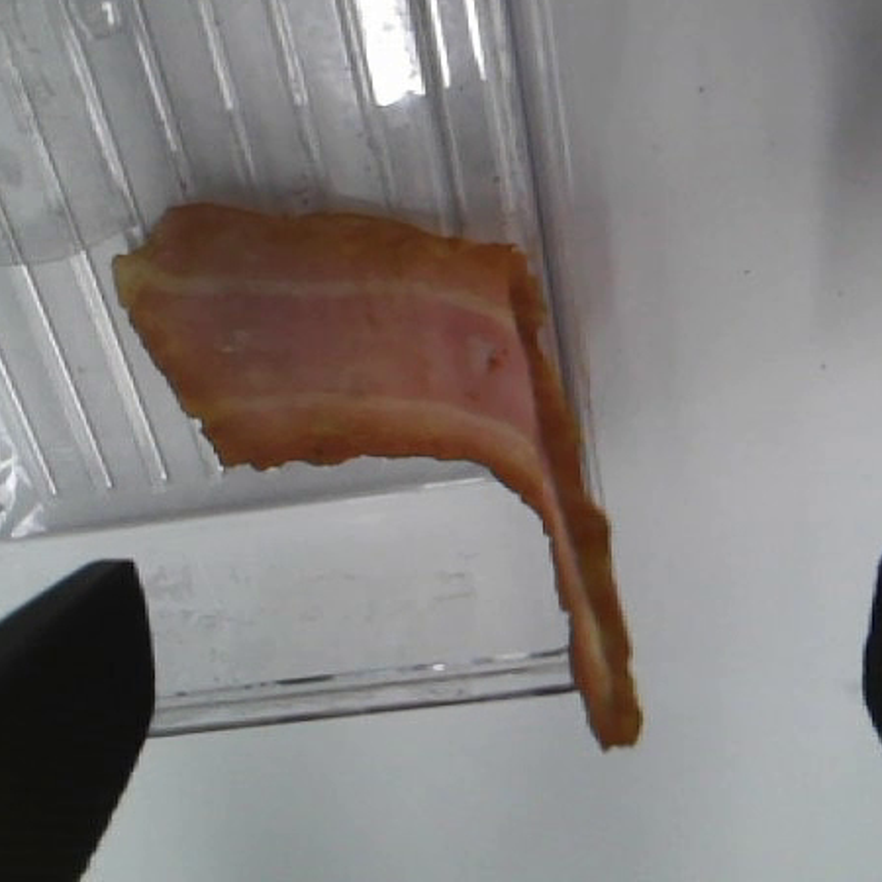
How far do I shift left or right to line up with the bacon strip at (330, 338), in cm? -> 3.0 cm to the left
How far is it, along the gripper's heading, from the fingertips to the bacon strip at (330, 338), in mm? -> 57 mm
